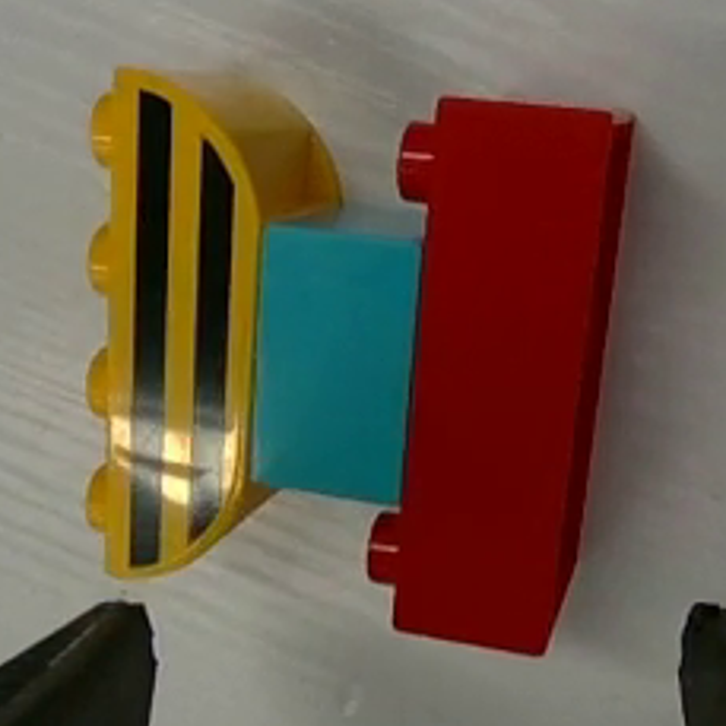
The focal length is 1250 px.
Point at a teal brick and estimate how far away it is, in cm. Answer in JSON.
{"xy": [337, 363], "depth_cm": 14.4}
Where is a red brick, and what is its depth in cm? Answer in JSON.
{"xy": [512, 375], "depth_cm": 14.0}
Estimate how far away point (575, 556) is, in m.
0.173
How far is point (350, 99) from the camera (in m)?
0.167
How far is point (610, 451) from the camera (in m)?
0.171
